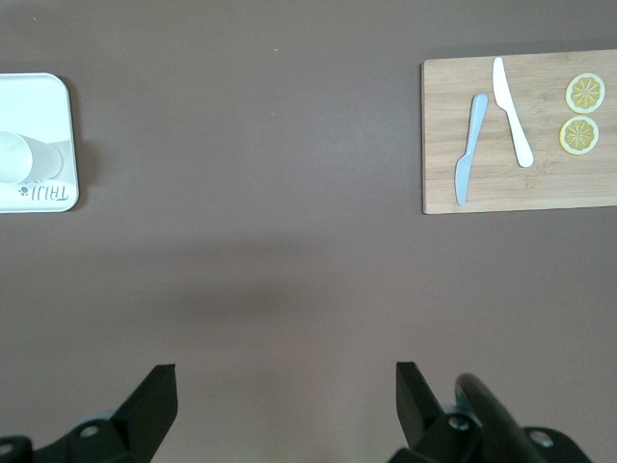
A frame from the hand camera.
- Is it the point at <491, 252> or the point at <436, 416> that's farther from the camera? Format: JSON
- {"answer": "point at <491, 252>"}
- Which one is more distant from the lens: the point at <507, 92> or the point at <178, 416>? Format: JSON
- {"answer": "point at <178, 416>"}
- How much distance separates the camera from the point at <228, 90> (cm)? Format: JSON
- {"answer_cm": 59.6}
